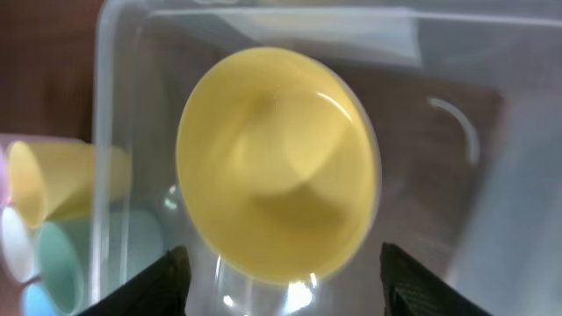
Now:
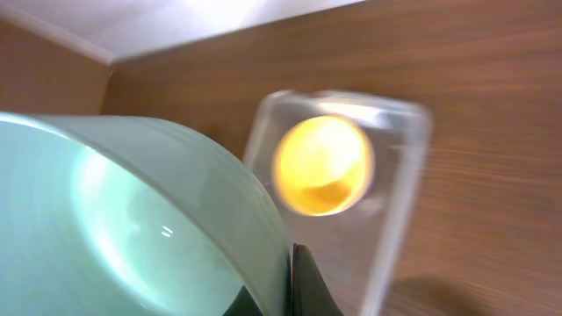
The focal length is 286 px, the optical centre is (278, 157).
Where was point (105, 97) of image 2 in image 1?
out of view
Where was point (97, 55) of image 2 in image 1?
out of view
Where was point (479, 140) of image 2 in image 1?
out of view
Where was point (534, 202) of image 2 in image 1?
out of view
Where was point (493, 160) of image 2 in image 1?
out of view
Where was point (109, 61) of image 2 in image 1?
out of view
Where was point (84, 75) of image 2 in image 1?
out of view
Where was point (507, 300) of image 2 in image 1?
out of view
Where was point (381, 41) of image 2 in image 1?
out of view
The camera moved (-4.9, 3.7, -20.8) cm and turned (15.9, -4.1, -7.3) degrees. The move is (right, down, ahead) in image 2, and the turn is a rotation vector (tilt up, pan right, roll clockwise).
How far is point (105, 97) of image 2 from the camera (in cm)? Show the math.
Match in image 1: out of view, so can't triangulate
Depth ≈ 90.2 cm
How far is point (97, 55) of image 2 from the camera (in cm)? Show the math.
Match in image 1: out of view, so can't triangulate
Depth ≈ 89.1 cm
